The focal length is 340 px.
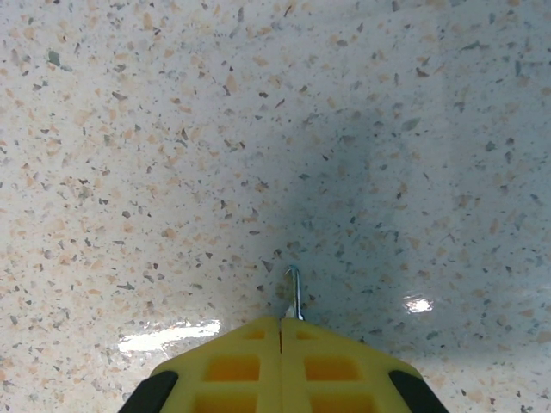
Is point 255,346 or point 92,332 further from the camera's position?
point 92,332

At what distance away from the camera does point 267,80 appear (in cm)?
8.8

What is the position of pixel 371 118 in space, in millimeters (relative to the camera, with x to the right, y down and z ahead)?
(25, -24, 87)

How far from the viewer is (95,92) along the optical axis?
0.308 ft

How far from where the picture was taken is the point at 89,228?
0.331 feet

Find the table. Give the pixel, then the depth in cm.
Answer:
(130,129), 9.5 cm

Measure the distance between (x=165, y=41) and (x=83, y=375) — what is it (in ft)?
0.352

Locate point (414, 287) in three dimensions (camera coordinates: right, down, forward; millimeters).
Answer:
(38, 22, 93)

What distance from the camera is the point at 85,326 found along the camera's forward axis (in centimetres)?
10.7

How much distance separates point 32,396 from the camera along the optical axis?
114 mm

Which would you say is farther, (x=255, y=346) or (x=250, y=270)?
(x=250, y=270)

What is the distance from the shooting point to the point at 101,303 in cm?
10.5

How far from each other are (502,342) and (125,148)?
12.0 cm

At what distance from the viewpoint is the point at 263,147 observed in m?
0.091

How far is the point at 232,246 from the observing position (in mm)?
97

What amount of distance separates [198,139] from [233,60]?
2.3 centimetres

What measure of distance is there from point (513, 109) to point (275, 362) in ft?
0.272
